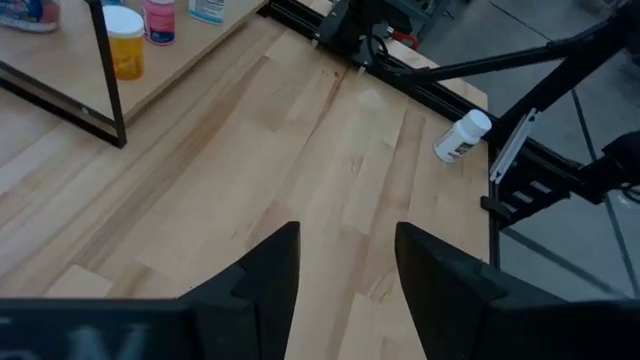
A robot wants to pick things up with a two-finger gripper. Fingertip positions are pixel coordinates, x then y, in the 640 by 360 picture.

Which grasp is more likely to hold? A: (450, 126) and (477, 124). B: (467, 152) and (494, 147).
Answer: A

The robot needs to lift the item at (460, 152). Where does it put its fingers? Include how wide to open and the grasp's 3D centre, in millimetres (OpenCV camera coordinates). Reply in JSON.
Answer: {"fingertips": [[453, 117], [482, 145]], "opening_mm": 68, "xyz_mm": [249, -89, 552]}

